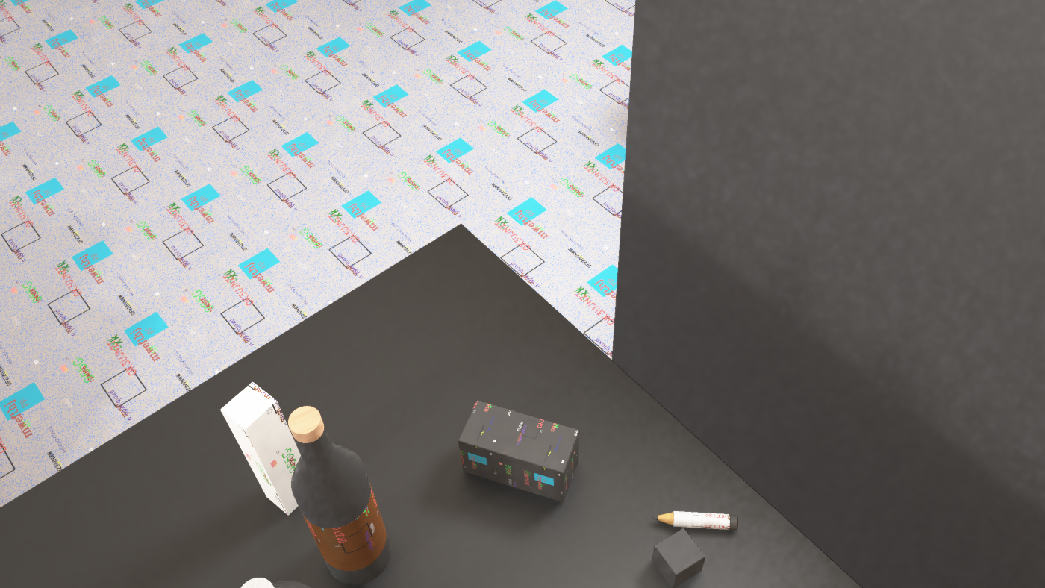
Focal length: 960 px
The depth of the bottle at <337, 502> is 955 mm.
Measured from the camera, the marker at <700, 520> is 1119 mm away.
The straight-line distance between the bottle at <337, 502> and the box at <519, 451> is 244 mm.
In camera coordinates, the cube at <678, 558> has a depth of 1067 mm.
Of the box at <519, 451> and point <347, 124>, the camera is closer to the box at <519, 451>.
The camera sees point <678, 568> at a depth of 1059 mm.
